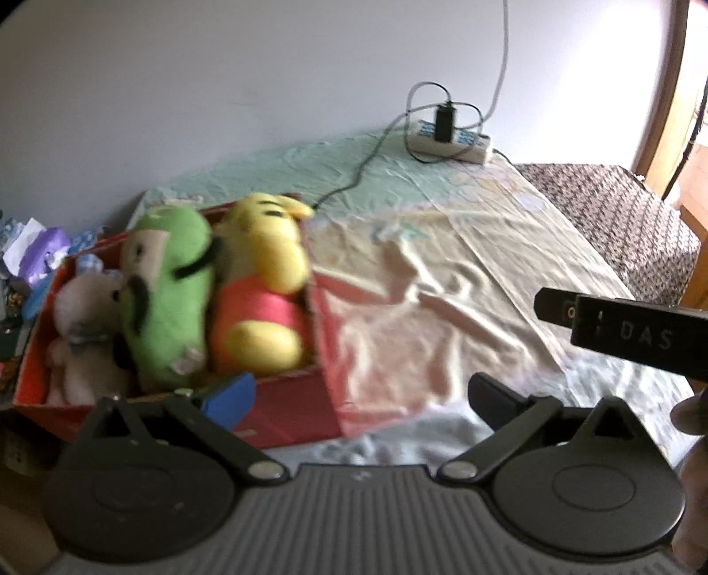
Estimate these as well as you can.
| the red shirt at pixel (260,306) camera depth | 0.208 meters. |
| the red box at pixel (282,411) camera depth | 0.205 meters. |
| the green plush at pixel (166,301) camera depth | 0.176 meters. |
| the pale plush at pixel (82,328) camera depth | 0.193 meters. |
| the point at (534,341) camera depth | 0.326 meters. |
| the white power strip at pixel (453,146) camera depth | 0.565 meters. |
